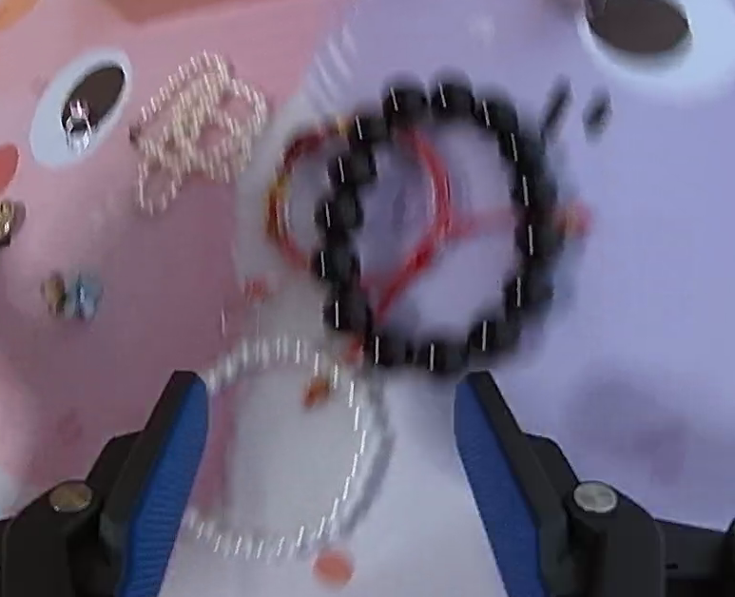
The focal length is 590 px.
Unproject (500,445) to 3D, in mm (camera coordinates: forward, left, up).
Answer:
(94, -22, -25)

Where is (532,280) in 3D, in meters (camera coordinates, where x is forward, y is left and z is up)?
(0.158, -0.046, 0.004)

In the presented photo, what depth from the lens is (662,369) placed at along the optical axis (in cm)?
15.3

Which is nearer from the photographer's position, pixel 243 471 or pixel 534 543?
pixel 534 543

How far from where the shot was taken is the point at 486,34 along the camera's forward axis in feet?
0.644

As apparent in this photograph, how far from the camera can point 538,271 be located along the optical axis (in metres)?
0.160

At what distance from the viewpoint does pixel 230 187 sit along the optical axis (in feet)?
0.687

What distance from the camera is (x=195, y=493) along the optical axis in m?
0.183

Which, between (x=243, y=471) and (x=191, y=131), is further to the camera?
(x=191, y=131)

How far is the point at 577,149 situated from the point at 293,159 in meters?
0.097

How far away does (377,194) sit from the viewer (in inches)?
7.56

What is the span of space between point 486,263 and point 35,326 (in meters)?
0.186

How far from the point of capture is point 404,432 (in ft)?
0.559

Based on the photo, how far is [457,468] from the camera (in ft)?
0.536

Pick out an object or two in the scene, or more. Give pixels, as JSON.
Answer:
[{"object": "white bead bracelet", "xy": [296, 449]}, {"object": "black bracelet", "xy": [434, 224]}]

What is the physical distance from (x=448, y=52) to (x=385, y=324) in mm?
103

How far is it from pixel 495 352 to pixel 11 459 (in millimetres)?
200

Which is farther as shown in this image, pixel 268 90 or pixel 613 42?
pixel 268 90
